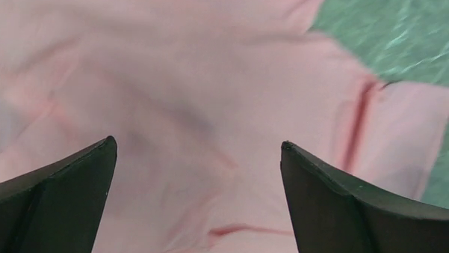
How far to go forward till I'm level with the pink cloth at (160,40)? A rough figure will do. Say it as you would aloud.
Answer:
One hundred millimetres.
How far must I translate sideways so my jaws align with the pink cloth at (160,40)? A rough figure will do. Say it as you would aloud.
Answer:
Left by thirty-two millimetres.
